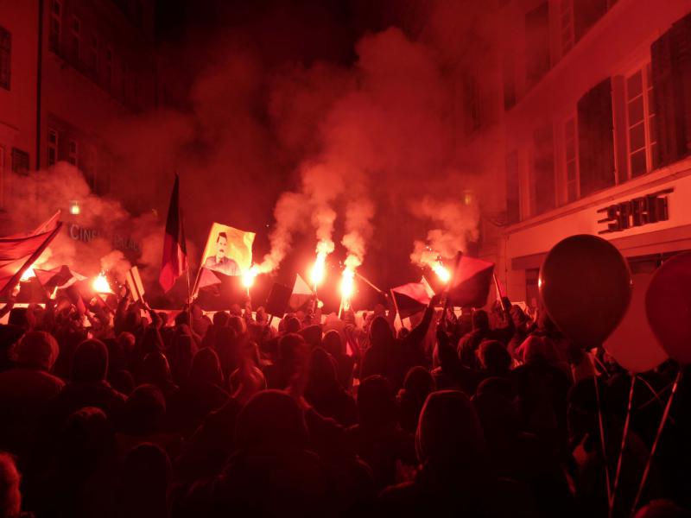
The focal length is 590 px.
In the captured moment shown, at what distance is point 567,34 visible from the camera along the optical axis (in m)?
15.1

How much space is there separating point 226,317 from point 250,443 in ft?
14.4

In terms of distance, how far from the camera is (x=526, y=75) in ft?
57.2

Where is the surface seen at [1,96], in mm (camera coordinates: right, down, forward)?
(-8191, -3875, 14133)

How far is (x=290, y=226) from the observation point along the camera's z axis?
21016 mm

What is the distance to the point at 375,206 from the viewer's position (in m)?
22.9

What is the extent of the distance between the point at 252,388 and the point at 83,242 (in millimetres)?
15495

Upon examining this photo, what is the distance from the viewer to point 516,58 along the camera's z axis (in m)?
18.0

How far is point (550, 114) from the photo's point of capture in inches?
630

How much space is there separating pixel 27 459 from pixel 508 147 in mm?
17610

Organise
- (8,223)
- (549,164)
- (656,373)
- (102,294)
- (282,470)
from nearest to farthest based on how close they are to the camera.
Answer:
1. (282,470)
2. (656,373)
3. (102,294)
4. (8,223)
5. (549,164)

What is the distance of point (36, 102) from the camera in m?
15.7

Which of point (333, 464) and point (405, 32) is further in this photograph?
point (405, 32)

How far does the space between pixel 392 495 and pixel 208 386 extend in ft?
5.95

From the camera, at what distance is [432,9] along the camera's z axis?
19.8 metres

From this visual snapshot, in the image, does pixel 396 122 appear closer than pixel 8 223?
No

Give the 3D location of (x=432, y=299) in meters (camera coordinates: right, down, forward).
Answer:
(0.78, 0.36, 5.35)

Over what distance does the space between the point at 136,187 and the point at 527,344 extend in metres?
19.6

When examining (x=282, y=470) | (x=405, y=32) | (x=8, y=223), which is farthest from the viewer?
(x=405, y=32)

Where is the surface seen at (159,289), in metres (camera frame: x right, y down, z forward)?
(-6.63, 1.09, 21.16)

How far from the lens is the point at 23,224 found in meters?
14.4

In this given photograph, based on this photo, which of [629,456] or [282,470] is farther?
[629,456]

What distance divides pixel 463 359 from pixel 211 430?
2.66m
